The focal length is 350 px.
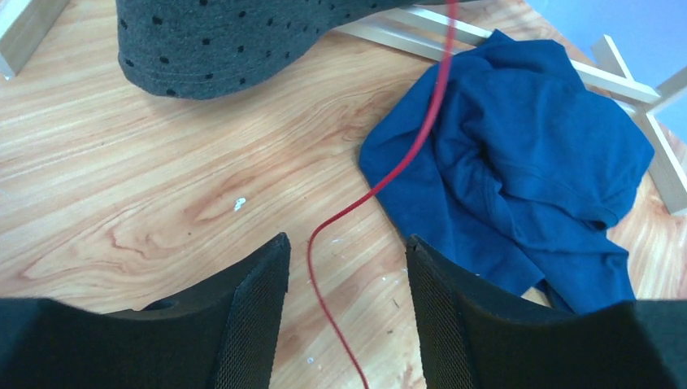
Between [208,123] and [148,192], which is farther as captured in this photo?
[208,123]

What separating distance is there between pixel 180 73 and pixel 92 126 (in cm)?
8.3

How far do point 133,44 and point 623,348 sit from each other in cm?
21.3

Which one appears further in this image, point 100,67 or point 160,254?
point 100,67

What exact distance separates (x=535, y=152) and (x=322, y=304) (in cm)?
18.9

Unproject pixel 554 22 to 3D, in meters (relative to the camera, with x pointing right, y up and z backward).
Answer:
(0.314, 0.257, -0.515)

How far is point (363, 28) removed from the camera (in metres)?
0.332

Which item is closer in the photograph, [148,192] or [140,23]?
[140,23]

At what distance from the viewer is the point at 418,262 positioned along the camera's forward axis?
0.127 m

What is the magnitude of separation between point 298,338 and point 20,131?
20.3cm

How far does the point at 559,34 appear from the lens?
0.496 meters

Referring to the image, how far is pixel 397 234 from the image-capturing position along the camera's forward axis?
0.252 m

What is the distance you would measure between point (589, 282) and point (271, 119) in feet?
0.860

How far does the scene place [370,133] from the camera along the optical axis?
0.263m

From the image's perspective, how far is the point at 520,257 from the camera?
9.47 inches

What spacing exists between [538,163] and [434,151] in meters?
0.077

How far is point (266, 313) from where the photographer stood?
0.109 meters

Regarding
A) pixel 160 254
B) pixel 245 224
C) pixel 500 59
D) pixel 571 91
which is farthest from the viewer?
pixel 500 59

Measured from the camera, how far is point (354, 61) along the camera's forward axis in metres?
0.328

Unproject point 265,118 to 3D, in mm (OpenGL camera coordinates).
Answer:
(-59, 57, -266)

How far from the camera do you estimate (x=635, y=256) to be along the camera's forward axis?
0.316 meters

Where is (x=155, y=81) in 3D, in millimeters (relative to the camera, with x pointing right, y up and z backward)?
(-101, 60, -189)

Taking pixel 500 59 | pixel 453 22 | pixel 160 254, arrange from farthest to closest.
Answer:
pixel 453 22
pixel 500 59
pixel 160 254
